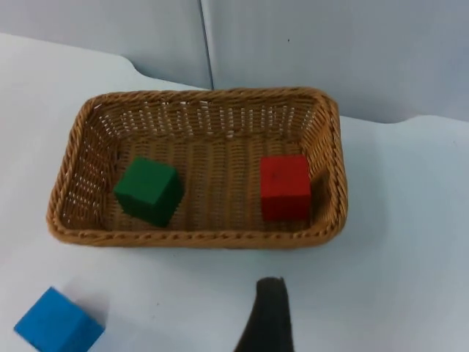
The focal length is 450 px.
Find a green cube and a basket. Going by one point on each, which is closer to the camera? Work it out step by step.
Green cube: pixel (149, 192), depth ≈ 45.2 cm
Basket: pixel (215, 133), depth ≈ 54.3 cm
Compare the depths: 45.2 < 54.3
Closer to the camera: green cube
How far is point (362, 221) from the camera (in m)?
0.49
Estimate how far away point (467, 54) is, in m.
0.47
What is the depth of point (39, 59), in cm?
66.7
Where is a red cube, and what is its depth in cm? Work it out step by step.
Location: (286, 188)
Opposite edges: (285, 155), (285, 220)
Apparent size = 220 - 155 = 65 px
Physical size ≈ 6.8 cm
Depth = focal length × physical size / apparent size = 450 × 6.8 / 65 = 47.1 cm
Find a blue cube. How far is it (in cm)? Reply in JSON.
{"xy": [56, 325], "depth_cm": 40.0}
